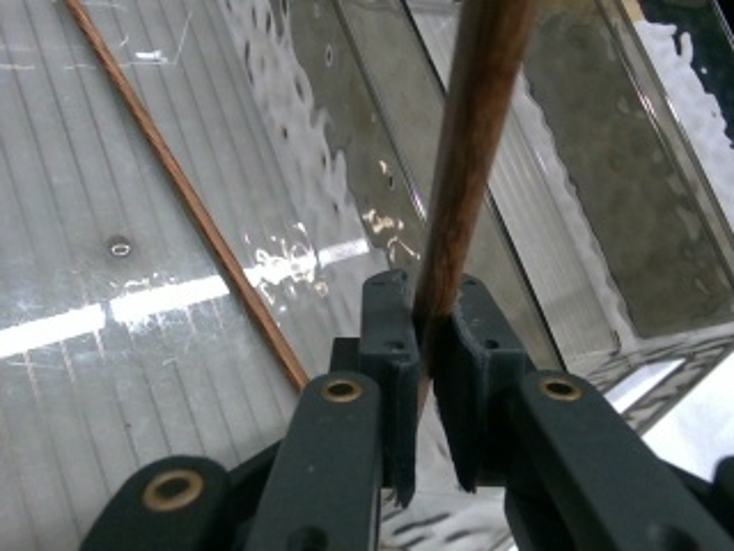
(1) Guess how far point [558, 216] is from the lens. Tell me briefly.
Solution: 12.6 inches from the camera.
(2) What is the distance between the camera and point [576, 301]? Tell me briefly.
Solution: It's roughly 11.9 inches from the lens.
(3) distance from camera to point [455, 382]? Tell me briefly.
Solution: The camera is 3.4 inches from point [455, 382].
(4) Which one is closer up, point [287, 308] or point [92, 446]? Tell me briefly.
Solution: Point [92, 446], it seems.
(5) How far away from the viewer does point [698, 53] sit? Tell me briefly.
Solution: Around 15.2 inches.
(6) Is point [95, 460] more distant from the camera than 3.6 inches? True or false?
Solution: True.
